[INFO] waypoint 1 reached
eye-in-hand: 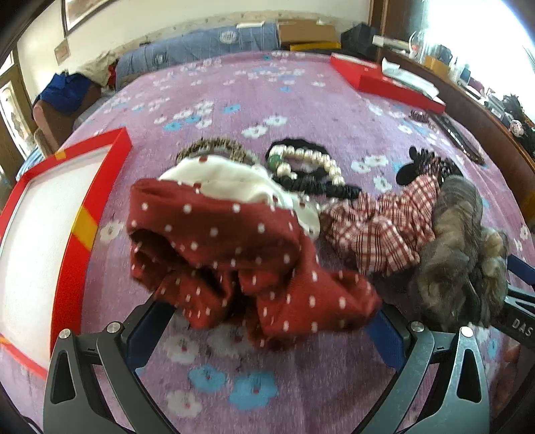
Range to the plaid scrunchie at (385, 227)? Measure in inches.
about 3.7 inches
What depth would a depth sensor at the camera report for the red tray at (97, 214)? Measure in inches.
about 5.4 inches
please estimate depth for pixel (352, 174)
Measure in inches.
about 6.6 inches
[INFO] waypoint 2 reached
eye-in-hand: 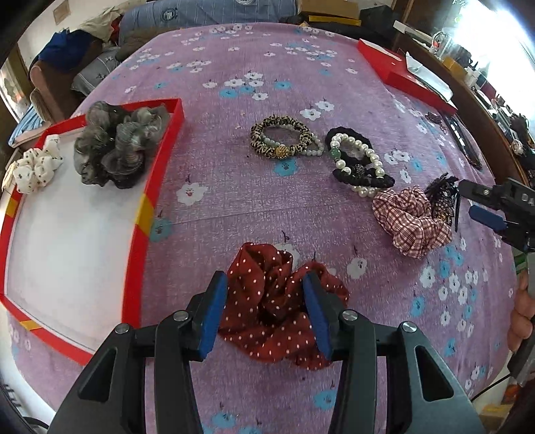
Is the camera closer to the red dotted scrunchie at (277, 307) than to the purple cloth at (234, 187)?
yes
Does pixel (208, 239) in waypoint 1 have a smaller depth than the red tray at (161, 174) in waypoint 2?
yes
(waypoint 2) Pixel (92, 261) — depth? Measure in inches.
about 5.2 inches
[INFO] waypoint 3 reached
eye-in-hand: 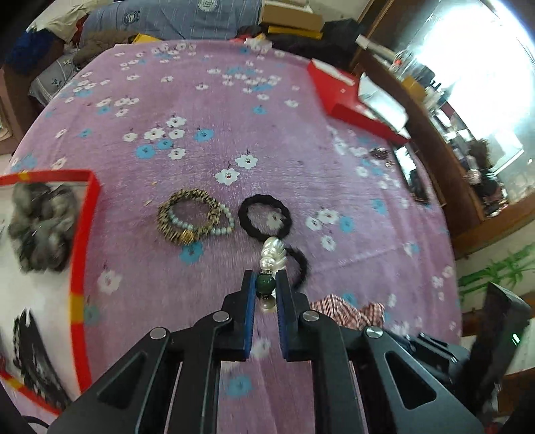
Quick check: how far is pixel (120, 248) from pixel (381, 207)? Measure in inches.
about 13.9 inches
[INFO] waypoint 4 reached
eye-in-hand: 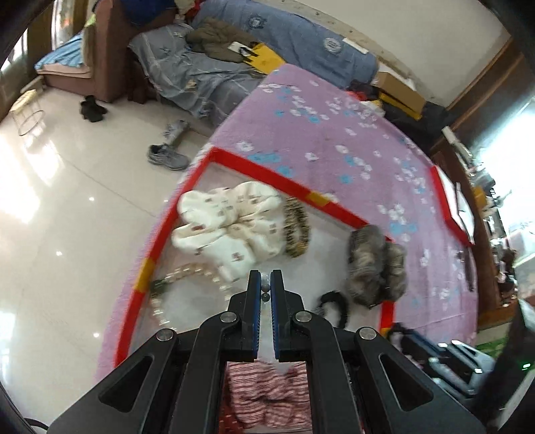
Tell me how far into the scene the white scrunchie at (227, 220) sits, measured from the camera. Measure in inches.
about 6.0 inches
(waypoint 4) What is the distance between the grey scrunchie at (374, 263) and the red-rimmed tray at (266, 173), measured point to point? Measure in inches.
about 5.7 inches
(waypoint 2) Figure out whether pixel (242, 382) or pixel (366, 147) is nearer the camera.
pixel (242, 382)
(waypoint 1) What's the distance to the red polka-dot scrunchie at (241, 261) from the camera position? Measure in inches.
about 2.7 inches
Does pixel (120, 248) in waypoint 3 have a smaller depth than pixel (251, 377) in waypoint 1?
no
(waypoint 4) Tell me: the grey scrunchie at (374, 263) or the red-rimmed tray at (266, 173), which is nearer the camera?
the grey scrunchie
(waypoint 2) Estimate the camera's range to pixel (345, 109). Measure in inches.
about 9.4 inches
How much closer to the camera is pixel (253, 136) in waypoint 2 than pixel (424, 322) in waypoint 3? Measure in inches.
1.7 inches
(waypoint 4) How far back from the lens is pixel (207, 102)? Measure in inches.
about 40.1 inches
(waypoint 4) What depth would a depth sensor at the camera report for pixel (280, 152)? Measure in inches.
about 10.8 inches
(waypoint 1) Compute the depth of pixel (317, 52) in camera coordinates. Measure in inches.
about 33.8 inches
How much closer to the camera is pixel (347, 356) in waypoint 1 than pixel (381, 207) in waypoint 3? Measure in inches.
7.9 inches
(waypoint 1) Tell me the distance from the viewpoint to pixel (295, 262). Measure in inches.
about 2.8 inches
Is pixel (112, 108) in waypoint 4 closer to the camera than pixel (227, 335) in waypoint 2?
no
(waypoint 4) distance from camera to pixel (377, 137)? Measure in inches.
about 17.7 inches
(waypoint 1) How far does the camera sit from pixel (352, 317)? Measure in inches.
about 2.4 inches
